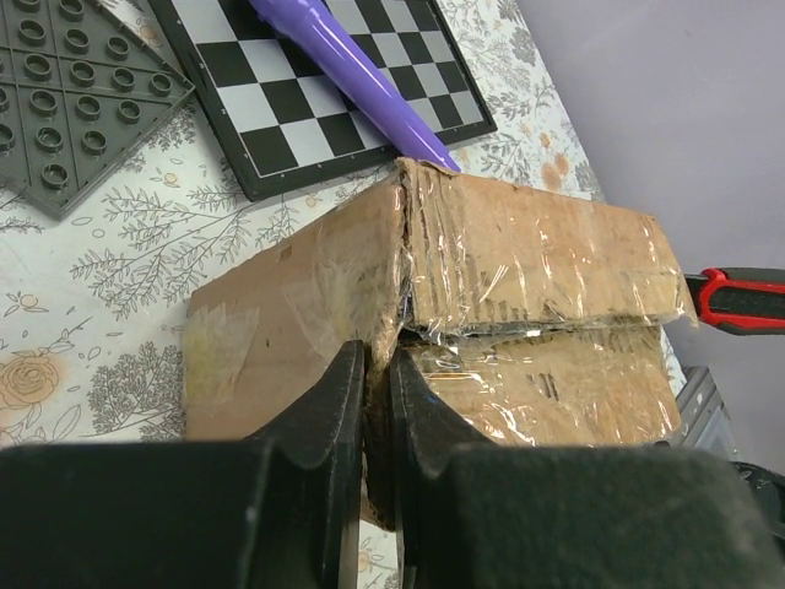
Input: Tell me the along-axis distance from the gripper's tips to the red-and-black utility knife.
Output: 6.5 centimeters
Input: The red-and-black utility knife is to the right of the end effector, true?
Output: Yes
